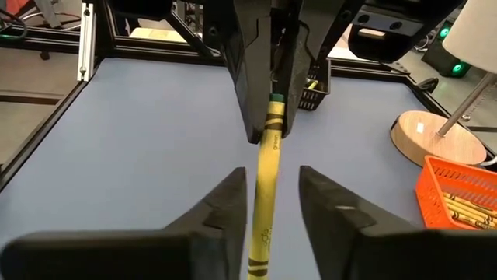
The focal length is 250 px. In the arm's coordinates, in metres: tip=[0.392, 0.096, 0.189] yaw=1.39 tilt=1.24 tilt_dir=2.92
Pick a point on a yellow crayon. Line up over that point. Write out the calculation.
Yellow crayon: at (263, 187)
Where the gripper would land: (272, 181)
Error right in the picture: about -0.004 m
Error up in the picture: about -0.003 m
Picture right, in the arm's axes = (cos(yaw), sin(yaw)) = (cos(1.39), sin(1.39)) = (0.180, 0.984)
Picture up, in the arm's axes = (-sin(yaw), cos(yaw)) = (-0.984, 0.180)
Move = error right * picture right + error up * picture up = -0.004 * (0.180, 0.984) + (-0.003) * (-0.984, 0.180) = (0.002, -0.004) m
Target = tip + move = (0.392, 0.096) + (0.002, -0.004) = (0.394, 0.092) m
Length of the move = sqrt(0.002^2 + (-0.004)^2) = 0.004 m
Lined up to begin with (within 0.02 m)? 0.004 < 0.02, so yes
